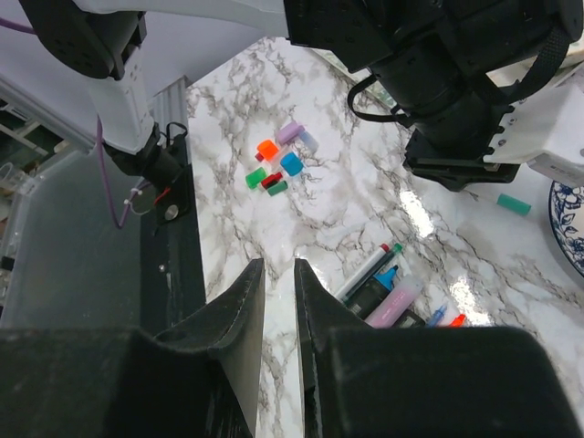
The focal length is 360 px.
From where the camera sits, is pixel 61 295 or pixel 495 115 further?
pixel 61 295

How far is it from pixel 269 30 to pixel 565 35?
175 mm

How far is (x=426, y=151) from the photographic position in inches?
12.81

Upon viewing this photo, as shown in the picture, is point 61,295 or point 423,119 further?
point 61,295

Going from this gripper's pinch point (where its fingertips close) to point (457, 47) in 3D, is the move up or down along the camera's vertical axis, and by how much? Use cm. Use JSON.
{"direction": "up", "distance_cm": 12.8}

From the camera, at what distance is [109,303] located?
23.70 inches

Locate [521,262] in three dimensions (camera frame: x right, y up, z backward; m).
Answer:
(0.227, -0.041, -0.355)

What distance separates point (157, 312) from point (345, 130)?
15.56 inches

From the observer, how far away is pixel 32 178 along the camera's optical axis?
93.7 centimetres

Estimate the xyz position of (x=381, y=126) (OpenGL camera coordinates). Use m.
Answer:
(0.124, 0.134, -0.507)

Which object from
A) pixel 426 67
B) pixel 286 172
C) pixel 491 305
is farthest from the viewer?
pixel 286 172

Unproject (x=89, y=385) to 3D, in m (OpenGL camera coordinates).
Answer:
(-0.018, -0.015, -0.032)

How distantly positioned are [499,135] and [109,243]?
0.658 metres

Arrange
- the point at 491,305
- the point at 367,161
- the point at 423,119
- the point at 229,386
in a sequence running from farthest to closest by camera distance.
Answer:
the point at 367,161
the point at 491,305
the point at 423,119
the point at 229,386

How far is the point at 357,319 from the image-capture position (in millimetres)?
87

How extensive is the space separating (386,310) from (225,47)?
67.2cm

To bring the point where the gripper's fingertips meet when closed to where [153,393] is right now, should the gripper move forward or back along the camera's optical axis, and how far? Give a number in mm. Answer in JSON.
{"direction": "back", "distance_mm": 107}

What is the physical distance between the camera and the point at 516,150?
0.254 meters

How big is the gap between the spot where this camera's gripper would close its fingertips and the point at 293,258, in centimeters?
33.0

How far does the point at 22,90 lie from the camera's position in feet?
2.407

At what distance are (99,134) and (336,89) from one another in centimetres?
37.3

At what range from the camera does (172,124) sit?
2.484 ft

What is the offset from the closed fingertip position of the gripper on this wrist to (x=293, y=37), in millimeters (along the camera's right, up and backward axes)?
(5, 143, -91)

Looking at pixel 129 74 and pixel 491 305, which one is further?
pixel 129 74

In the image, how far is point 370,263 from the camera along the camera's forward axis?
1.361ft

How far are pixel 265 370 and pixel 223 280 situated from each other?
0.146m

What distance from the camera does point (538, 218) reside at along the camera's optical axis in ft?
1.197
